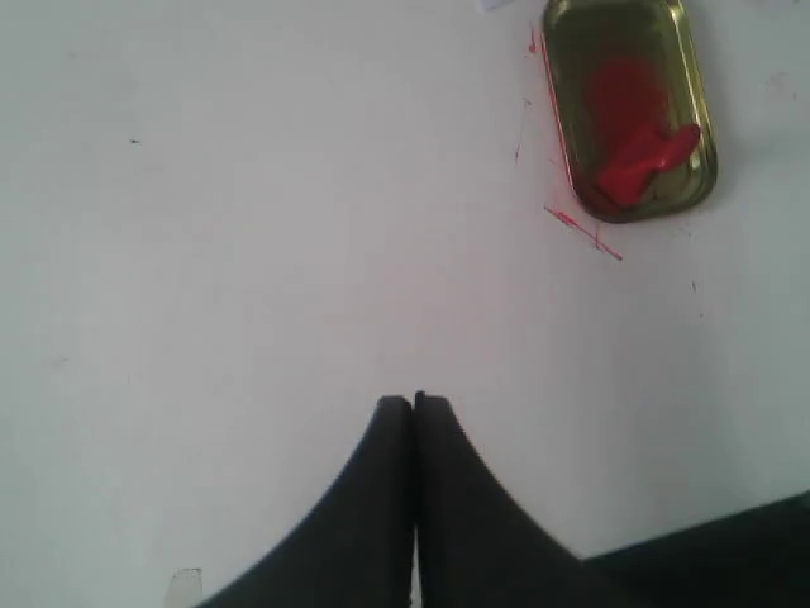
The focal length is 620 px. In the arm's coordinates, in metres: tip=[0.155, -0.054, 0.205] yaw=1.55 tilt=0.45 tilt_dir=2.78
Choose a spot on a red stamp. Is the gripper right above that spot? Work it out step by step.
Red stamp: pixel (646, 157)
Where the gripper would land: (344, 366)
Gap right in the picture ≈ 0.146 m
Gap up in the picture ≈ 0.102 m
Picture right, in the arm's axes = (cos(yaw), sin(yaw)) = (cos(1.55), sin(1.55)) = (0.021, 1.000)
Picture up, in the arm's axes = (-sin(yaw), cos(yaw)) = (-1.000, 0.021)
Move = gap right * picture right + gap up * picture up = 0.146 * (0.021, 1.000) + 0.102 * (-1.000, 0.021) = (-0.099, 0.148) m
New position = tip + move = (0.155, -0.054) + (-0.099, 0.148) = (0.056, 0.094) m
Distance to move = sqrt((-0.099)^2 + 0.148^2) = 0.178 m
Lined up (within 0.02 m)? 0.178 >= 0.02, so no
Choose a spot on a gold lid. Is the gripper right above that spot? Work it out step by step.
Gold lid: pixel (582, 65)
Where the gripper would land: (344, 366)
Gap right in the picture ≈ 0.127 m
Gap up in the picture ≈ 0.160 m
Picture right, in the arm's axes = (cos(yaw), sin(yaw)) = (cos(1.55), sin(1.55)) = (0.021, 1.000)
Picture up, in the arm's axes = (-sin(yaw), cos(yaw)) = (-1.000, 0.021)
Move = gap right * picture right + gap up * picture up = 0.127 * (0.021, 1.000) + 0.160 * (-1.000, 0.021) = (-0.157, 0.130) m
New position = tip + move = (0.155, -0.054) + (-0.157, 0.130) = (-0.002, 0.076) m
Distance to move = sqrt((-0.157)^2 + 0.130^2) = 0.204 m
Lined up (within 0.02 m)? 0.204 >= 0.02, so no
